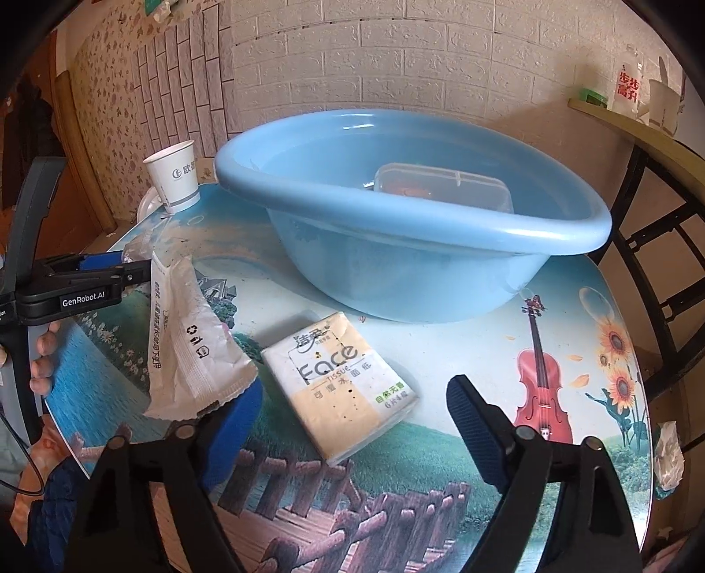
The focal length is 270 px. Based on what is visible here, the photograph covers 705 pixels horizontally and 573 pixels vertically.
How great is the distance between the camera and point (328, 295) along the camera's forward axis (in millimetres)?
176

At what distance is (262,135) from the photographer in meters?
0.166

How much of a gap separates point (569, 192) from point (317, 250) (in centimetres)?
17.6

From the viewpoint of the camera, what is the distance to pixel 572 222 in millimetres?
68

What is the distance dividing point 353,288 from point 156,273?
6.00 inches

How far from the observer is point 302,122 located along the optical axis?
0.200 meters

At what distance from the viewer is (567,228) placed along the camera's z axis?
66mm

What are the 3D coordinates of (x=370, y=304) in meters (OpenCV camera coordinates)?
(0.009, 0.001, 0.143)

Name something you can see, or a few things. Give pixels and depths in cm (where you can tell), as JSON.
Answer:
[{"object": "printed tabletop", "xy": [441, 361], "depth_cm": 14.2}, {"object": "clear lidded box", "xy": [444, 189]}, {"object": "tissue pack", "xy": [339, 383], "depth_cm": 11.0}]

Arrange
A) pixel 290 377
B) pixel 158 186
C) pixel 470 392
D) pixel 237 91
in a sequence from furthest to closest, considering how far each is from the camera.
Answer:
pixel 237 91, pixel 158 186, pixel 290 377, pixel 470 392

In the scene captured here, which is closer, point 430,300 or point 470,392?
point 470,392

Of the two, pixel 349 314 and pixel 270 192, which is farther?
pixel 349 314

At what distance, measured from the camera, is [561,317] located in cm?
16.3

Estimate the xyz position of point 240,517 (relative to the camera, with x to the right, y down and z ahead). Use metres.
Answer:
(-0.050, 0.096, 0.084)

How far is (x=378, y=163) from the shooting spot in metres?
0.250

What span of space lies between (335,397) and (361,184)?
220 mm

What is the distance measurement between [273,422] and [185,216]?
27.7 centimetres

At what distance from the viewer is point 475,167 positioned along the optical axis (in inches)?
8.63
